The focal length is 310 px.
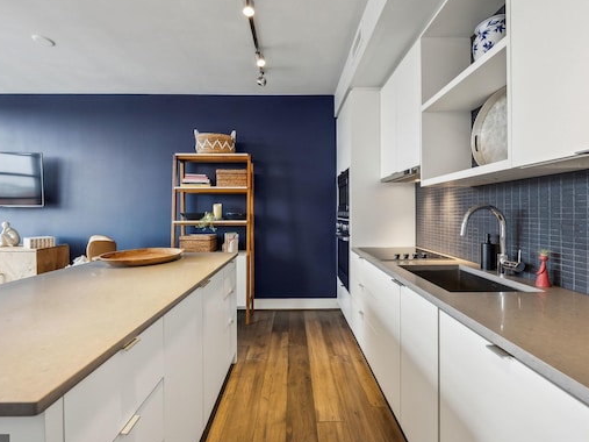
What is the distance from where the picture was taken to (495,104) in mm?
1478

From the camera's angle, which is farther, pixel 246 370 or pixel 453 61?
pixel 246 370

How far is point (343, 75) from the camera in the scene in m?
3.16

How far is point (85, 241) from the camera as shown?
405cm

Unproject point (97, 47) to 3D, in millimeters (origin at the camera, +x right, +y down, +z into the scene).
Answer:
(-1797, -1587, 2864)

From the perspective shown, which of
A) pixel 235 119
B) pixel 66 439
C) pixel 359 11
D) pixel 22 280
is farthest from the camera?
pixel 235 119

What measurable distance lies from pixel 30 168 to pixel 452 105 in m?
4.67

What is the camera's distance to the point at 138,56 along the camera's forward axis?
3025 mm

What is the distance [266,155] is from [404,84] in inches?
82.5

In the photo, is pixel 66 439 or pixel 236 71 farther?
pixel 236 71

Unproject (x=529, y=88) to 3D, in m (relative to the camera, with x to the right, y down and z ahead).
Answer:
(0.79, -0.44, 1.02)

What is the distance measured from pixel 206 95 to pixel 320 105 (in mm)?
1439

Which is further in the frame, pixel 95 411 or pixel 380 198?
pixel 380 198

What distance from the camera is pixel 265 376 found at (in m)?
2.33

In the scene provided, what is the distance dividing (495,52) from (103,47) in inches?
125

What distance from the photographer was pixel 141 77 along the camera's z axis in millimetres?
3473

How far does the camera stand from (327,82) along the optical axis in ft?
11.5

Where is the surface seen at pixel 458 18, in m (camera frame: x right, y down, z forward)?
(0.87, -1.08, 1.62)

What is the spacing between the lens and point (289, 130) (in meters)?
3.93

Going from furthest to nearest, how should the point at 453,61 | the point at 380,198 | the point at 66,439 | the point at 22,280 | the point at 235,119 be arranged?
the point at 235,119 > the point at 380,198 > the point at 453,61 > the point at 22,280 > the point at 66,439

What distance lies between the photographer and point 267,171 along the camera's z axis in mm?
3943

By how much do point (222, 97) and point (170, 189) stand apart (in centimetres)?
134

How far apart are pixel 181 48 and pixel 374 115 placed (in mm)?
1882
